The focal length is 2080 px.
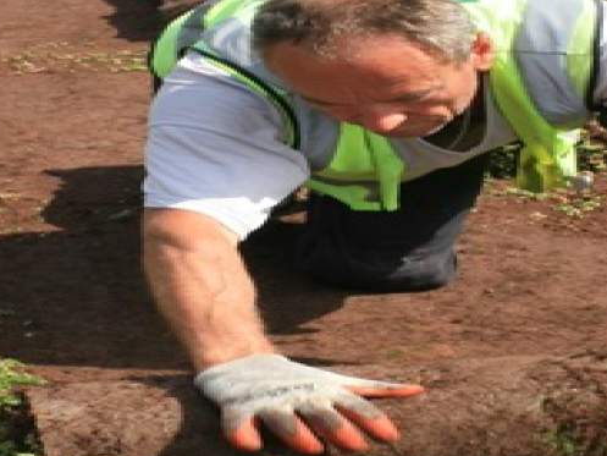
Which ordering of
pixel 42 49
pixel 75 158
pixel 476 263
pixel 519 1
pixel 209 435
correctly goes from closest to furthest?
pixel 209 435 < pixel 519 1 < pixel 476 263 < pixel 75 158 < pixel 42 49

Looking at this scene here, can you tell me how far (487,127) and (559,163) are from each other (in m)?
0.28

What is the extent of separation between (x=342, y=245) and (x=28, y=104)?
2.71 meters

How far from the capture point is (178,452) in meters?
4.20

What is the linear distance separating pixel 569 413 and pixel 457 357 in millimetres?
1108

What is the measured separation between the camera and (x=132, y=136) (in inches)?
307

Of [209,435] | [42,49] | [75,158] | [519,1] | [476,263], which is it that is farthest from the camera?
[42,49]

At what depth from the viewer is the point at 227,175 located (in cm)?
481

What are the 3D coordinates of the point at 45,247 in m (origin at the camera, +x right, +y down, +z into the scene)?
(-0.78, 0.06, 6.38)

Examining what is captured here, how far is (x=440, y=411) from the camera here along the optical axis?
4.28 m

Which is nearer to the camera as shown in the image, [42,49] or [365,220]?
[365,220]

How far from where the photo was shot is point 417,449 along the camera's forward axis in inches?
168

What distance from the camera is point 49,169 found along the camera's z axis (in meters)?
7.28

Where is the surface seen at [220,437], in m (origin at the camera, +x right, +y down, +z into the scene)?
(-0.17, 0.42, 4.21)

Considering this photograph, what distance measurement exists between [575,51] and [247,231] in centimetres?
90

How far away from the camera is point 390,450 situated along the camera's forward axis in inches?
168

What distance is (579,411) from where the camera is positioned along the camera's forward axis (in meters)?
4.30

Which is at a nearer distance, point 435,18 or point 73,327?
point 435,18

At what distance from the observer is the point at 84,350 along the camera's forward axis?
17.8 ft

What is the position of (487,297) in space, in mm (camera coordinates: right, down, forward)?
(527, 199, 5926)

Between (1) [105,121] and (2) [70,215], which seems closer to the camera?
(2) [70,215]

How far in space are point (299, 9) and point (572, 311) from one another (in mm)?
1610

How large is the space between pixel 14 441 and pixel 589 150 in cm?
343
